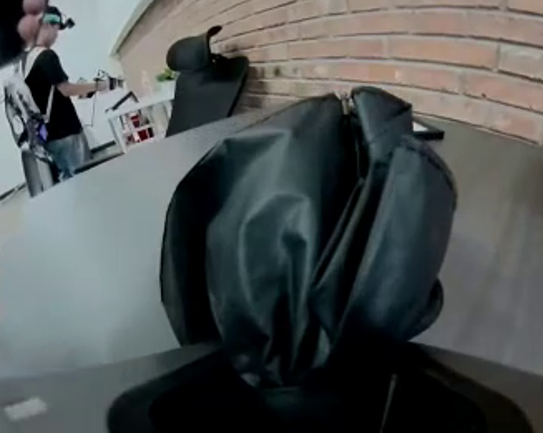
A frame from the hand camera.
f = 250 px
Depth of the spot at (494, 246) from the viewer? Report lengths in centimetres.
16.1 cm
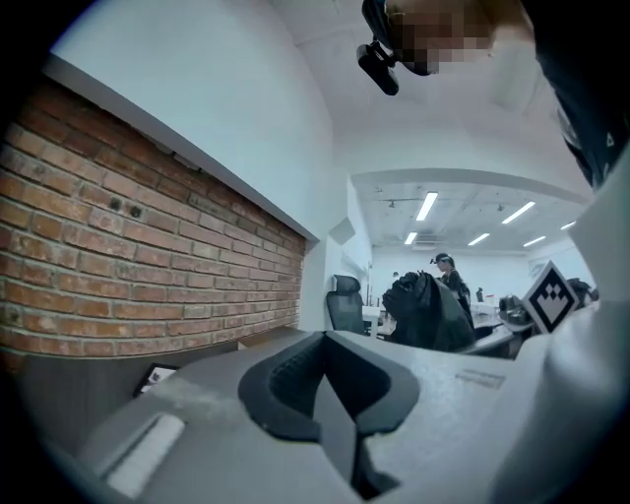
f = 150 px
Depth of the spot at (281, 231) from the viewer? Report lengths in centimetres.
92.0 cm
